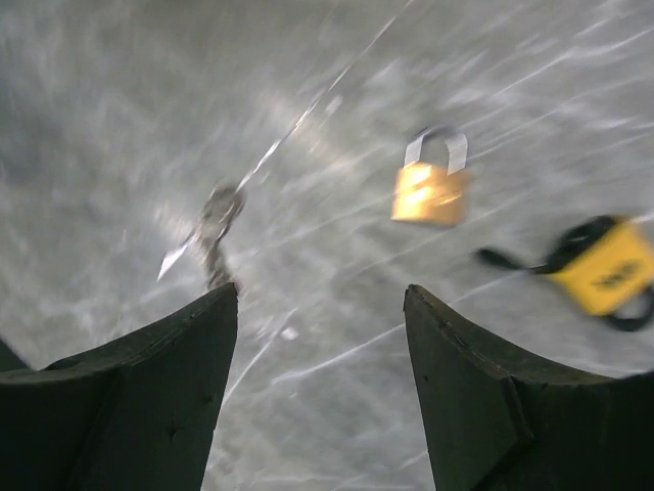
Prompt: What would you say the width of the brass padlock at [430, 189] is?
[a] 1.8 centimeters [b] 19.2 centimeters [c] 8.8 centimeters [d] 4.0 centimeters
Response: [d] 4.0 centimeters

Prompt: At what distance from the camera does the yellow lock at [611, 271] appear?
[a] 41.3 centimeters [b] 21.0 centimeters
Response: [b] 21.0 centimeters

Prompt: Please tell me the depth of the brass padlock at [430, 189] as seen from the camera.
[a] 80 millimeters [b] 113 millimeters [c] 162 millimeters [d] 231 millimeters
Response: [d] 231 millimeters

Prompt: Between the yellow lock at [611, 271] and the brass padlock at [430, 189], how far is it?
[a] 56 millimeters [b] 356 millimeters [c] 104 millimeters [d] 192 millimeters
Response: [c] 104 millimeters

